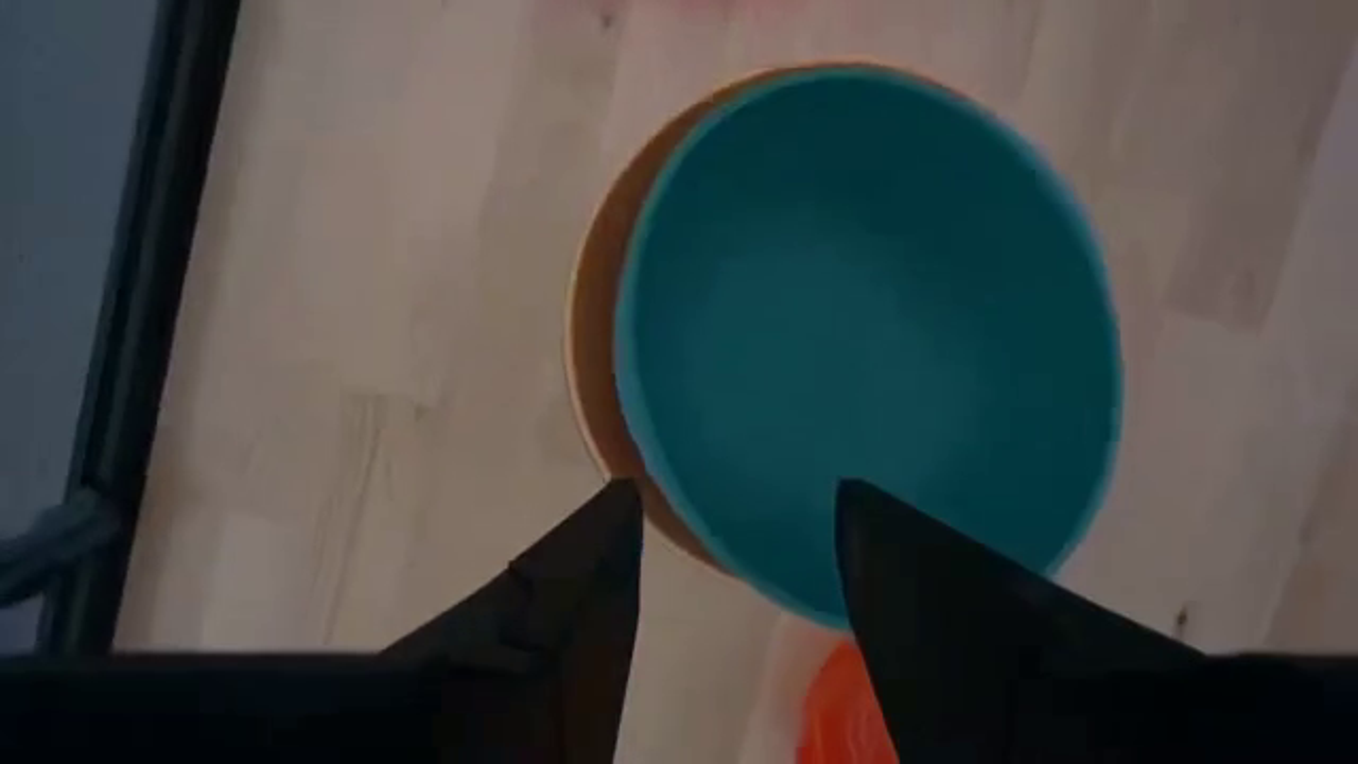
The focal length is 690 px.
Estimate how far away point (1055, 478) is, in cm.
19.7
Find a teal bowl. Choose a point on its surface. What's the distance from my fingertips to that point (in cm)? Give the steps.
Where the fingertips would meet: pixel (747, 508), depth ≈ 11.0 cm
Teal bowl: pixel (871, 319), depth ≈ 23.5 cm
Forward = object depth - fingertip depth = 23.5 - 11.0 = 12.5 cm
Right of the fingertips ≈ 5.4 cm
Down from the fingertips ≈ -4.3 cm
Distance = √(forward² + right² + down²) = √(12.5² + 5.4² + (-4.3)²) = 14.3 cm
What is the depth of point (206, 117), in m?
0.297
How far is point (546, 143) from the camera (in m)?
0.299
